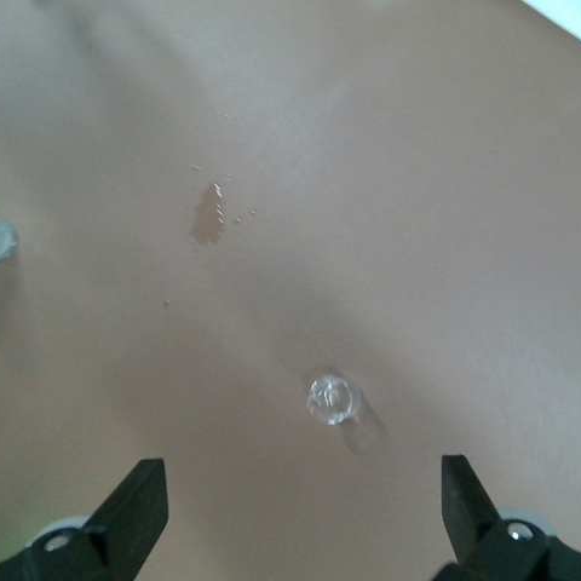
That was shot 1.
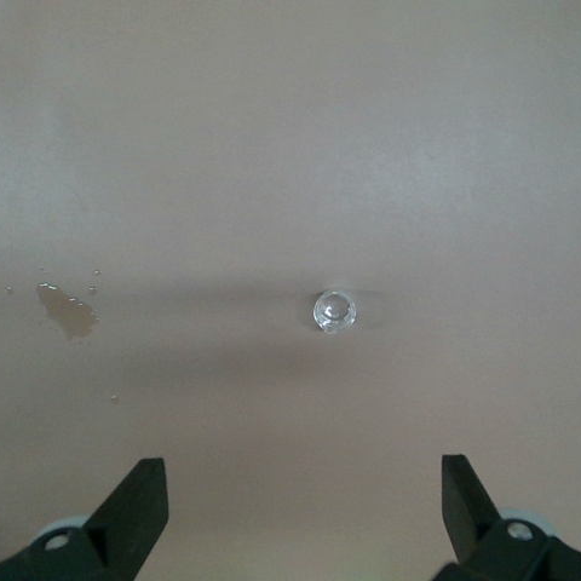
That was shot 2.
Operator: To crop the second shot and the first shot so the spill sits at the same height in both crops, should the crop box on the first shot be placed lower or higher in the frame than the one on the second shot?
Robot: Higher
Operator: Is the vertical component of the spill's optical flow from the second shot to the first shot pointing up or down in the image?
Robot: Up
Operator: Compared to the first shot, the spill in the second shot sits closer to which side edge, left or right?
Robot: Left
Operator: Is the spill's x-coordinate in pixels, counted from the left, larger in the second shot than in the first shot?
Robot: No
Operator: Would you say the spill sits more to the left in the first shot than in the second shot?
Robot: No
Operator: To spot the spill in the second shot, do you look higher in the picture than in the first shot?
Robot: No
